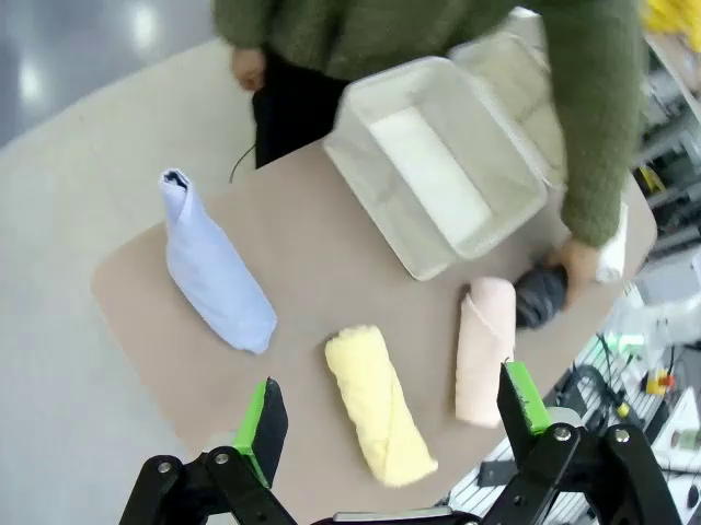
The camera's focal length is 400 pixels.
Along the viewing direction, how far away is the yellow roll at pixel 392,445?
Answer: 49.5 centimeters.
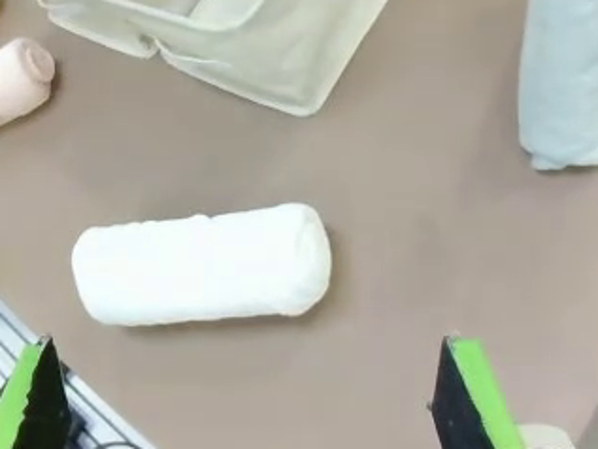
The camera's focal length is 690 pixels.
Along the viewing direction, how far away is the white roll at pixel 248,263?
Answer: 50.9 centimeters.
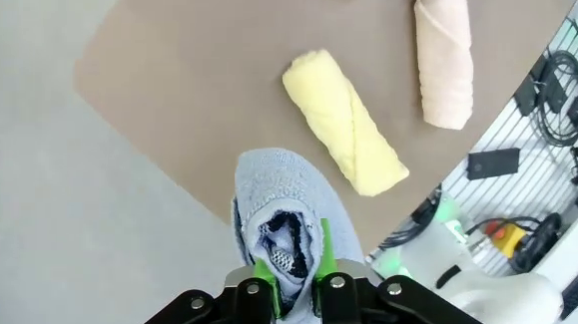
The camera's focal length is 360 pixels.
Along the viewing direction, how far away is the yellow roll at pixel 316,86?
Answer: 46.3 centimeters.
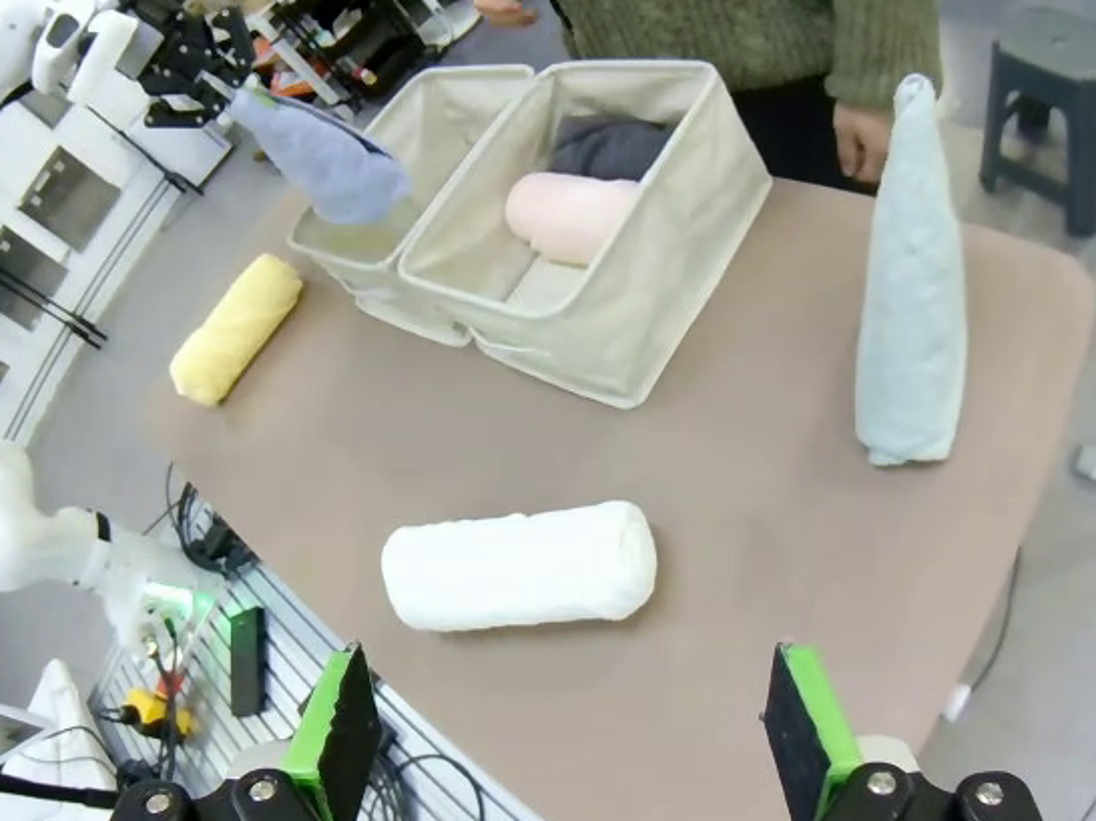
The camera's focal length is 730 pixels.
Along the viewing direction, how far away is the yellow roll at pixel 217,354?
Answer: 88.5 centimeters.
